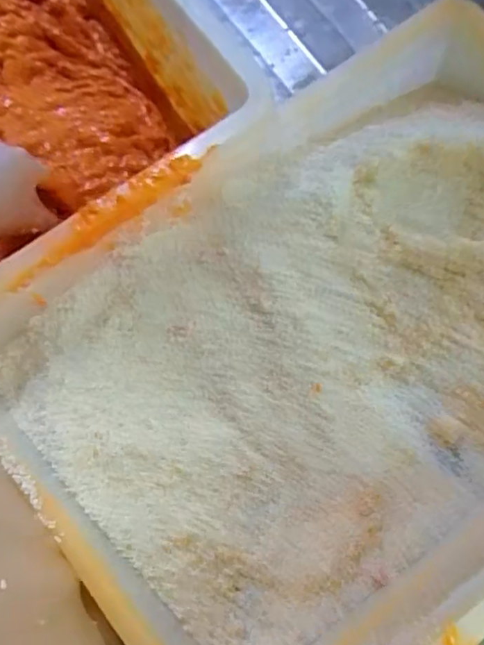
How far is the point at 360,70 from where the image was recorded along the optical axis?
1.908 ft

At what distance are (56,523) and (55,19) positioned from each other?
1.924ft

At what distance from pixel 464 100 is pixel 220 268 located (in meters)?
0.301

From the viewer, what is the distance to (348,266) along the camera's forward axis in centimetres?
54.0

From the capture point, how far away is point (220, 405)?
0.530 m

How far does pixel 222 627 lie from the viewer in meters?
0.456

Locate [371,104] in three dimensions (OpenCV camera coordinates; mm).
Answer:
(133, -206, 596)

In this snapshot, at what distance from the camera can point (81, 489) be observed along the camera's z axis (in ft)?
1.521

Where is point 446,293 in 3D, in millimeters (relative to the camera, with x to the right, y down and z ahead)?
(202, -23, 535)

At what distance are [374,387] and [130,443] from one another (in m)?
0.245

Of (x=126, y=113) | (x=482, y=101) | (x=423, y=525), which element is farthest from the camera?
(x=126, y=113)

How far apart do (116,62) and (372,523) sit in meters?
0.592

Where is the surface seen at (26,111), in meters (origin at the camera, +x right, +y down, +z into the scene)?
(-0.220, -0.205, 0.662)

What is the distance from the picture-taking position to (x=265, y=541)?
488 millimetres

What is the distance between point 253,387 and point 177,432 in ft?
0.278

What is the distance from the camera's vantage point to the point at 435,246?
526 mm

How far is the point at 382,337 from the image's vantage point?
54.5cm

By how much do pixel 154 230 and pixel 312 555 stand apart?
329mm

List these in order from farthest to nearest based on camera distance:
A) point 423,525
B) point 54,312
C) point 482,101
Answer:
point 482,101 → point 54,312 → point 423,525

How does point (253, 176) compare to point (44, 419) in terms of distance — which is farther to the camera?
point (253, 176)

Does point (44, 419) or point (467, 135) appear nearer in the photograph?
point (44, 419)

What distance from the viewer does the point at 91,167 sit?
0.631 metres
